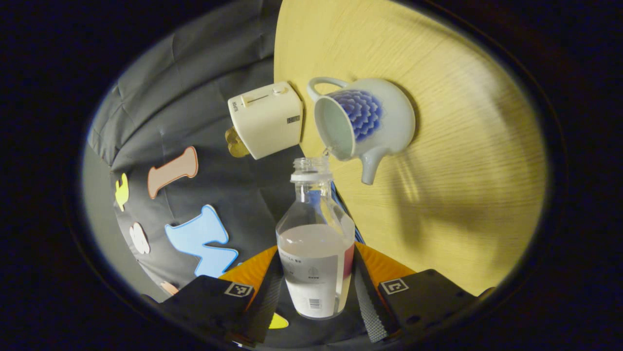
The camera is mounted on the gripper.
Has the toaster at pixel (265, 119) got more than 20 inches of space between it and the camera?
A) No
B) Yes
A
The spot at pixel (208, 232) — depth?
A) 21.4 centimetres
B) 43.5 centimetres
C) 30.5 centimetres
B
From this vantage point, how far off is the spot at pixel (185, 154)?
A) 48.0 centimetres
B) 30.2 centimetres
A
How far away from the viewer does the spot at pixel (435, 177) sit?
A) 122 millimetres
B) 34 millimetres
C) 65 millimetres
A
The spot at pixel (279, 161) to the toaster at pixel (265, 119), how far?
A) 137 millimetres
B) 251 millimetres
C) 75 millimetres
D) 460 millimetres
B
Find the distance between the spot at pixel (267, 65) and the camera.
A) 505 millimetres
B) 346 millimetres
A
